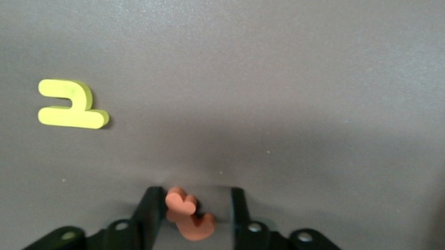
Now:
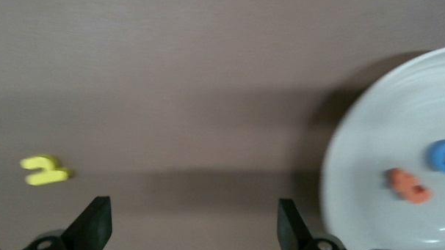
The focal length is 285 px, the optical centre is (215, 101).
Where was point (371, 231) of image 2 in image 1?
out of view
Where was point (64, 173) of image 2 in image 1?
[100, 118]
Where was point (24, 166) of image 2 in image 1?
[44, 91]
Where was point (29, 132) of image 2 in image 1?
[65, 41]
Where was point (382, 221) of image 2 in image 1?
out of view
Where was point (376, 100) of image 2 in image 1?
out of view
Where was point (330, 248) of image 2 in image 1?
on the gripper
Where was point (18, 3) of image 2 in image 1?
out of view
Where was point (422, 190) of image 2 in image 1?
out of view
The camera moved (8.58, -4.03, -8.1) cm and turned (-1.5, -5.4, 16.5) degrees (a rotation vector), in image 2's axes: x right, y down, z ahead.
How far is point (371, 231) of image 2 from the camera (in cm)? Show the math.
In image 1: out of view, so can't triangulate
Depth by eye ≈ 22.4 cm
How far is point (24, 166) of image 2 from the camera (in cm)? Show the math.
In image 1: (44, 91)
Lens distortion: small
Without the rotation = (44, 91) rotated by (1.5, 5.4, -16.5) degrees = (81, 127)
Shift in x = 81 - 24 = 57 px
Pixels from centre = 81 - 215 = -134 px
Depth = (focal length * move right - pixels from centre * move ahead) / shift = (285 * 8.58 - (-134) * (-8.1)) / 57 = (2445.3 - 1085.4) / 57 = 1359.9 / 57 = 23.9 cm
